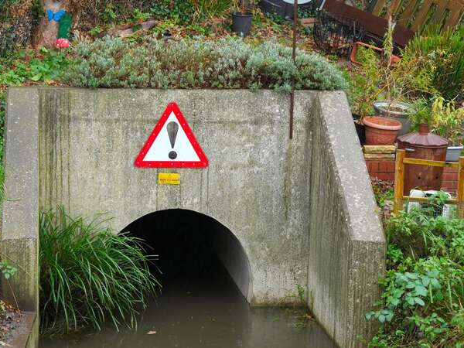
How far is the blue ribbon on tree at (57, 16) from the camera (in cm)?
985.9
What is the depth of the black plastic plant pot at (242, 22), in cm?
1068.0
